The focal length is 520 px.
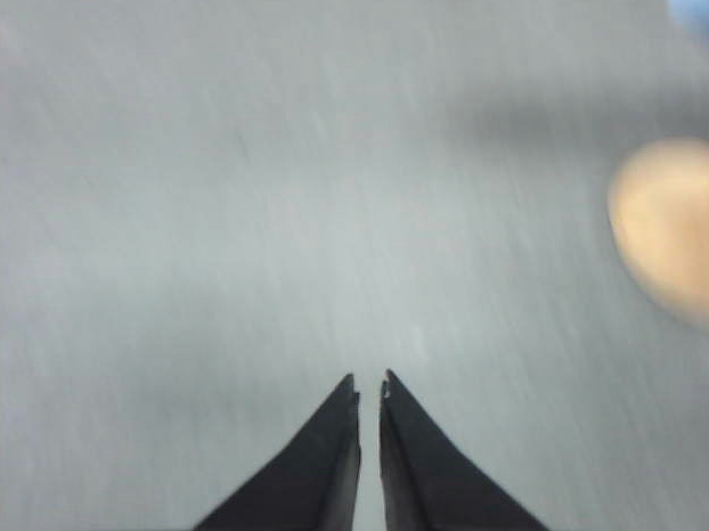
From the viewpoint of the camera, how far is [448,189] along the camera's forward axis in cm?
50.2

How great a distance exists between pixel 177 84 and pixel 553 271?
446 mm

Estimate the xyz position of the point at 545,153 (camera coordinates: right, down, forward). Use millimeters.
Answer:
(195, -115, 525)

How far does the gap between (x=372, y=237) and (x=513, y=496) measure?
23.9 centimetres

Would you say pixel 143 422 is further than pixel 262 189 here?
No

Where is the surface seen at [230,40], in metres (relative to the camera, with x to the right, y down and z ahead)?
(-0.147, -0.268, 0.625)

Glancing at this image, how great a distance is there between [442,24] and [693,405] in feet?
1.627

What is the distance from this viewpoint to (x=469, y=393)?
1.301 feet

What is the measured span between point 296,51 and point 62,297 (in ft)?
1.218

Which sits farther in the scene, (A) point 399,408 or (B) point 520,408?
(B) point 520,408

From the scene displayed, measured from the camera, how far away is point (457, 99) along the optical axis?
56.8cm

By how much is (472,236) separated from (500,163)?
0.318 ft

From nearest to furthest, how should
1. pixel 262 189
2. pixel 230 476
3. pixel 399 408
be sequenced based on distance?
pixel 399 408 → pixel 230 476 → pixel 262 189

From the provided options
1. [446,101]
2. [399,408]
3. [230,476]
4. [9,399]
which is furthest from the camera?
[446,101]

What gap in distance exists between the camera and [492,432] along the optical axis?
0.380 meters

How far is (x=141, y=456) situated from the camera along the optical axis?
1.237 ft

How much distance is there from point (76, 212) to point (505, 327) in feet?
1.319

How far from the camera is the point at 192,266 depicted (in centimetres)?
46.0

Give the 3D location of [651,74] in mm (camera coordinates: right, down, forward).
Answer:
(338, -218, 583)

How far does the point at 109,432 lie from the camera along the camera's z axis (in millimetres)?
386

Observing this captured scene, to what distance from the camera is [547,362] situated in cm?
40.8

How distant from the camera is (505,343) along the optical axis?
0.417 m

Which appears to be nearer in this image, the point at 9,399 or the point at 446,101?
the point at 9,399
